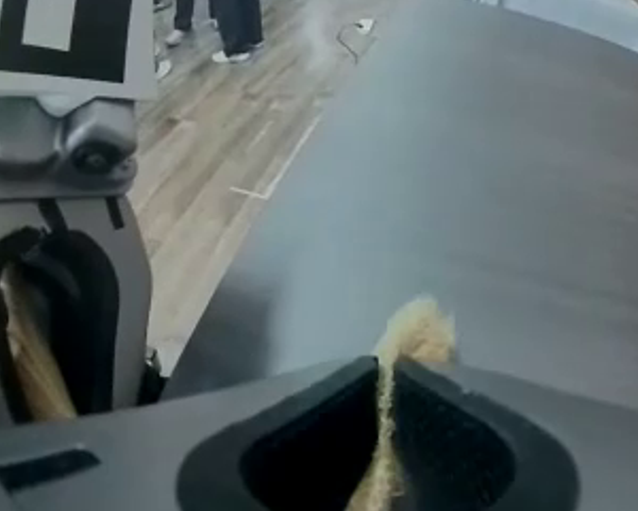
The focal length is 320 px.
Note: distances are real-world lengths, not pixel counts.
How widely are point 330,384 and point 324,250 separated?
0.12 metres

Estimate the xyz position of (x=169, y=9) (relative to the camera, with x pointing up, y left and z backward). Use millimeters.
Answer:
(2005, 1385, -2213)

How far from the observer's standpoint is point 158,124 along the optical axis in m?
1.47

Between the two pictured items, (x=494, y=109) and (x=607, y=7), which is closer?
(x=494, y=109)

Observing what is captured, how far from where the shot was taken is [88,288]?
13.2 cm

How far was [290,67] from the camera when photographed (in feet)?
5.42

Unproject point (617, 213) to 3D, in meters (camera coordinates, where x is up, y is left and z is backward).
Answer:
(0.025, -0.243, -0.193)

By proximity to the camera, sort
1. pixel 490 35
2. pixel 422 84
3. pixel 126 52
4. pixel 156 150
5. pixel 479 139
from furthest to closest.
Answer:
pixel 156 150 → pixel 490 35 → pixel 422 84 → pixel 479 139 → pixel 126 52

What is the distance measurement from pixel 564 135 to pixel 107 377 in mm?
383

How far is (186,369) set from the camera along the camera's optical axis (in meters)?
0.18

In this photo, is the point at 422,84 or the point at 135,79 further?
the point at 422,84

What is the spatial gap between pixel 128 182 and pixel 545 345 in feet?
0.77

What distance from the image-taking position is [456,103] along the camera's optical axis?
10.72 inches

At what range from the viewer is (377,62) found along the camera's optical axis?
315 mm

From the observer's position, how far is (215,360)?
18.0cm

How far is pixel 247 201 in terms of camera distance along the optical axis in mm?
1187

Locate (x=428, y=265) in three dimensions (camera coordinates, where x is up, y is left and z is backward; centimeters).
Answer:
(-0.7, -6.8, -19.4)

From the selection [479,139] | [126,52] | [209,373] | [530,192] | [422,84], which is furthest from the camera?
[422,84]

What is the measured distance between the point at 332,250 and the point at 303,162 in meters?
0.08

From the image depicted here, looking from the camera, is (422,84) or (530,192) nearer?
(530,192)

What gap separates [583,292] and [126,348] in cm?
25.8

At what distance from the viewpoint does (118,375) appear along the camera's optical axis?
0.13m

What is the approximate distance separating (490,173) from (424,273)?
0.11m
